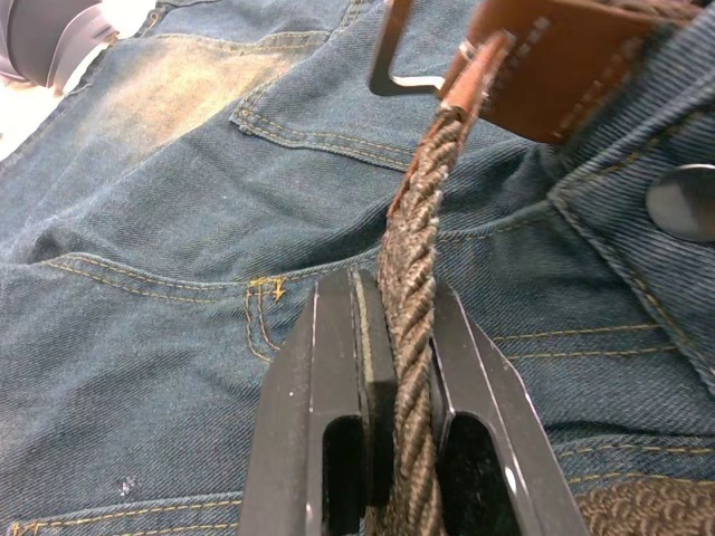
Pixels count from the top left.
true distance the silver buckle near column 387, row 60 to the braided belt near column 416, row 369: 0.069 m
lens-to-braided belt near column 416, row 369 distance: 0.062 m
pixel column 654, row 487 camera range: 0.097 m
